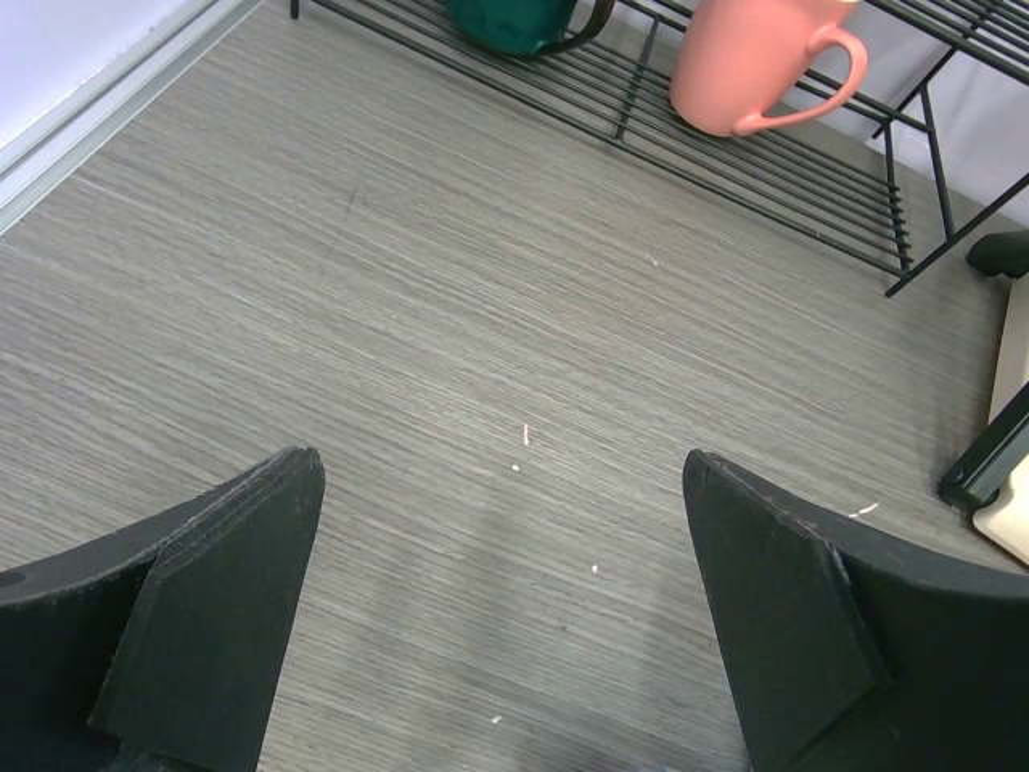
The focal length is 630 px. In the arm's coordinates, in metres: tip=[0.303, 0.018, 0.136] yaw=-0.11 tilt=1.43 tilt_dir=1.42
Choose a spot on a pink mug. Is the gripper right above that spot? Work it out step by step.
Pink mug: at (748, 49)
Going straight down, the gripper lands at: (421, 587)
Gap right in the picture ~ 0.154 m
Gap up in the picture ~ 0.291 m
Picture right, in the arm's axes = (cos(yaw), sin(yaw)) = (cos(-0.11), sin(-0.11)) = (0.994, -0.110)
Picture up, in the arm's axes = (-sin(yaw), cos(yaw)) = (0.110, 0.994)
Move = gap right * picture right + gap up * picture up = 0.154 * (0.994, -0.110) + 0.291 * (0.110, 0.994) = (0.185, 0.272) m
Target = tip + move = (0.303, 0.018) + (0.185, 0.272) = (0.488, 0.290) m
Length of the move = sqrt(0.185**2 + 0.272**2) = 0.329 m
Lined up (within 0.02 m)? 0.329 >= 0.02, so no
